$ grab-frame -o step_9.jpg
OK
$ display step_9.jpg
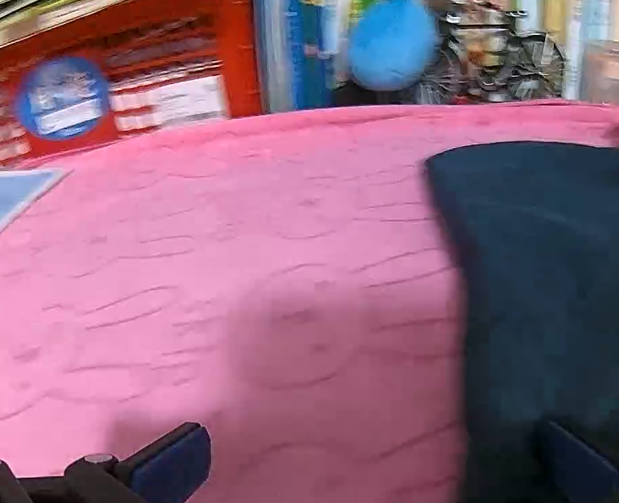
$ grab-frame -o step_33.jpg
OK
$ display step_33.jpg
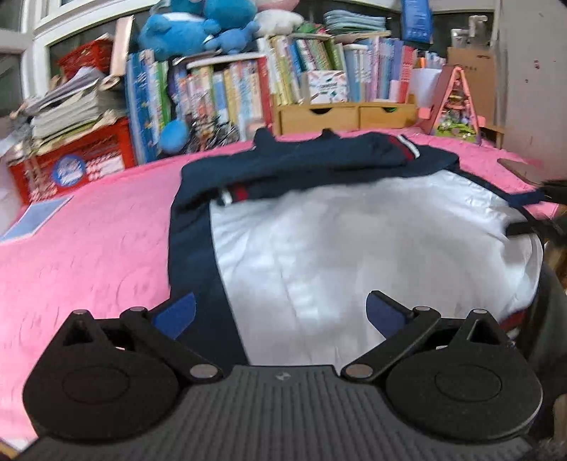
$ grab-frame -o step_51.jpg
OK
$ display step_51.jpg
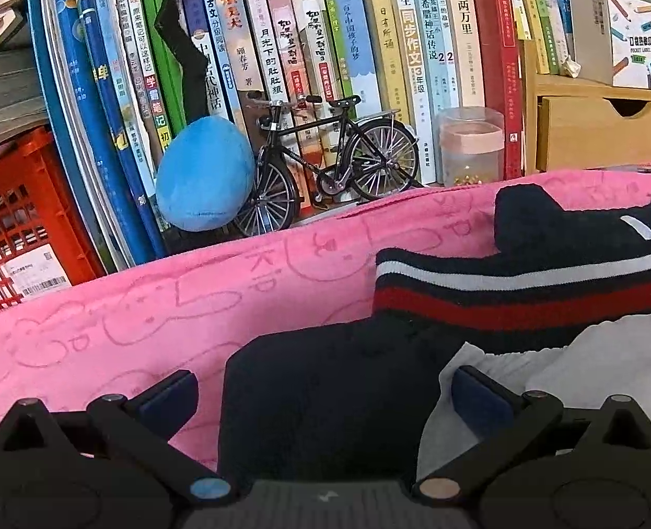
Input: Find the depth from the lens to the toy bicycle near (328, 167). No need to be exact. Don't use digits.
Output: thirty centimetres
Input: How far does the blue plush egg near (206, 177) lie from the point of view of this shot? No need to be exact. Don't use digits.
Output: twenty-four centimetres
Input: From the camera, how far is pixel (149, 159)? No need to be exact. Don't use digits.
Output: twenty-five centimetres
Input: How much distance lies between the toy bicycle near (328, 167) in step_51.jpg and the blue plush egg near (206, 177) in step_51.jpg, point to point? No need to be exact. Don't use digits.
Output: ten centimetres
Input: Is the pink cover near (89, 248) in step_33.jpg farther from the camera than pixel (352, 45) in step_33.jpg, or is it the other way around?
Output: pixel (352, 45) in step_33.jpg
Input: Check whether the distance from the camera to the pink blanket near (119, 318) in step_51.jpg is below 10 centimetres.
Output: no
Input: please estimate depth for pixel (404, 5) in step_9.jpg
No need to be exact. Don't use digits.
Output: thirty-six centimetres
